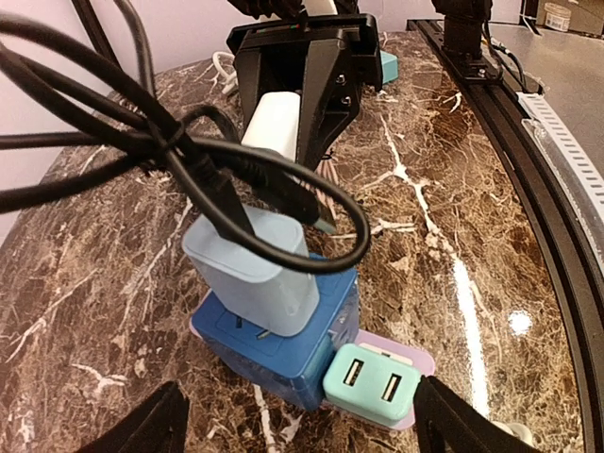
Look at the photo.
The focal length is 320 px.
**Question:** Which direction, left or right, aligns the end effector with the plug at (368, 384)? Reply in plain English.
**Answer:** For the plug at (368, 384), it's right.

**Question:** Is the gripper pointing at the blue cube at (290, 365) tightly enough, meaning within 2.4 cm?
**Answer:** yes

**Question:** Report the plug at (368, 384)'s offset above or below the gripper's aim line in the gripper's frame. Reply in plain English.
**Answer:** You'd move 2.4 cm down.

